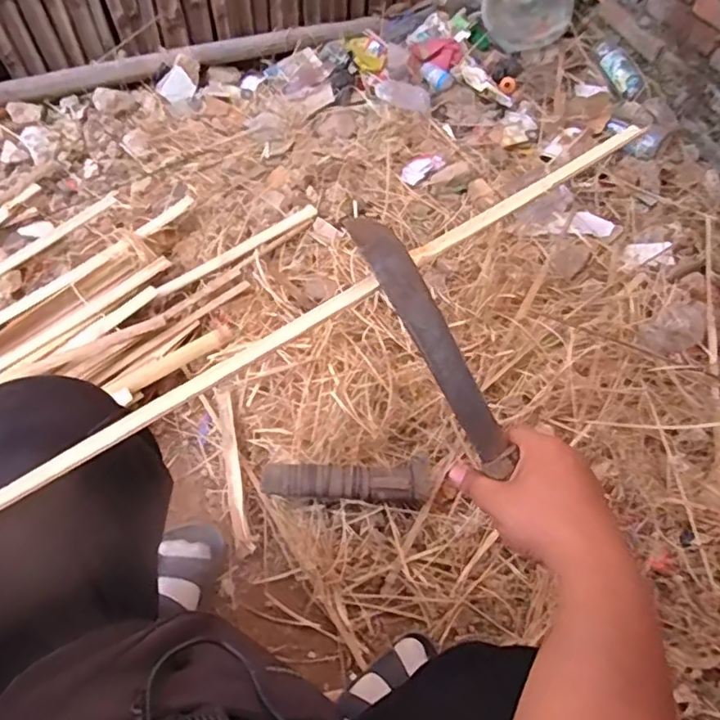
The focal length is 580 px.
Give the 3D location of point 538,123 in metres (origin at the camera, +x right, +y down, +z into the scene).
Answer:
(0.372, -0.493, 1.213)

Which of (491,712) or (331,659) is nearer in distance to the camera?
(491,712)

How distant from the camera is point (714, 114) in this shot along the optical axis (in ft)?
3.828

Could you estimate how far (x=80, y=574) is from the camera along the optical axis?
43.5cm

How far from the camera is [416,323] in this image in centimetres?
45.4

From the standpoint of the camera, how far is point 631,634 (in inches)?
13.08

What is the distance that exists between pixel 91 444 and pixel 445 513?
545 millimetres

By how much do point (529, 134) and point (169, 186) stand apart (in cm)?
72.5

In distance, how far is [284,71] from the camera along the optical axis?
50.93 inches

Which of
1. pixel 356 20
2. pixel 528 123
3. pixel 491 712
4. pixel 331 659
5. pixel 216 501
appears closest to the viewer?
pixel 491 712

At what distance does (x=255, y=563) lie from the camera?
0.801 m

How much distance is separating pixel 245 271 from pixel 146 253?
16.6 centimetres

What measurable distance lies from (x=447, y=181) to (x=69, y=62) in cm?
79.4

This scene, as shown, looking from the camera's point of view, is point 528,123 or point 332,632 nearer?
point 332,632

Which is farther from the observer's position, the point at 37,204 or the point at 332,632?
the point at 37,204

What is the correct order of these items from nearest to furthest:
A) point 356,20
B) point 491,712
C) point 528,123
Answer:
point 491,712 < point 528,123 < point 356,20

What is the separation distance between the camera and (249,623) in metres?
0.767

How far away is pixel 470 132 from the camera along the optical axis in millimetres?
1239

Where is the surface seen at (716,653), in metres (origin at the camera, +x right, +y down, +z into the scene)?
(0.459, 0.378, 0.749)

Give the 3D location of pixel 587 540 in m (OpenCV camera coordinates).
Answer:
(0.145, 0.115, 0.372)

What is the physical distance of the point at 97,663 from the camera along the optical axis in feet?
1.137

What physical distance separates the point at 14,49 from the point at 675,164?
133.0cm

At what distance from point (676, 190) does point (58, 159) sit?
1.204m
